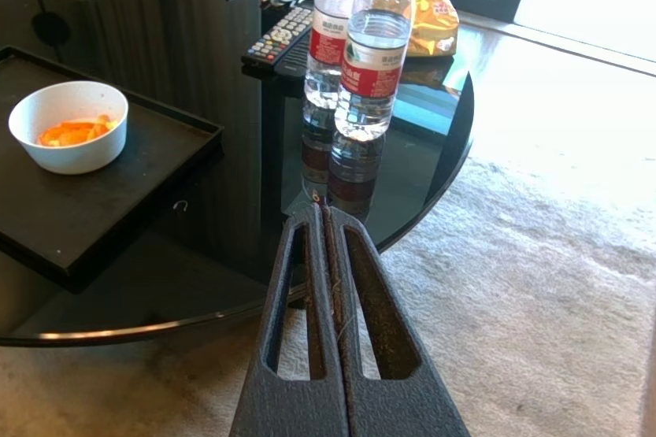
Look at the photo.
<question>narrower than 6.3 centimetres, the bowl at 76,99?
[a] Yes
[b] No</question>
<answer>b</answer>
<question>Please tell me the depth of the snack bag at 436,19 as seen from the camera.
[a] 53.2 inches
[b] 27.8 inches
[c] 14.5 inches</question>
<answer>b</answer>
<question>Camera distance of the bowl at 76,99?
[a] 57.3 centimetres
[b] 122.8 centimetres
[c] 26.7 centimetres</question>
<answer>a</answer>
